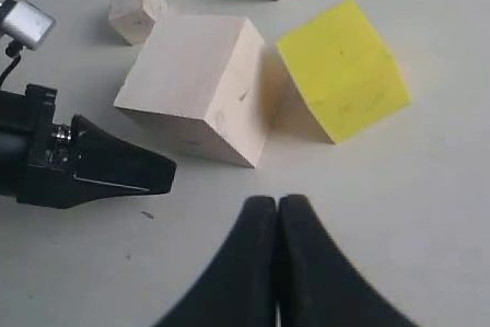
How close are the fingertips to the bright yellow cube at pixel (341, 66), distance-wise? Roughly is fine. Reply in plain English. My estimate: 9 in.
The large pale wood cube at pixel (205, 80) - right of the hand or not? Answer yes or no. no
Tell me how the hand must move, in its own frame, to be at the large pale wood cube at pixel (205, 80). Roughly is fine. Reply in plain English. You'd move 2 in to the left, 2 in down and 9 in forward.
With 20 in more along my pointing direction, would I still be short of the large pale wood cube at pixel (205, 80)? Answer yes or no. no
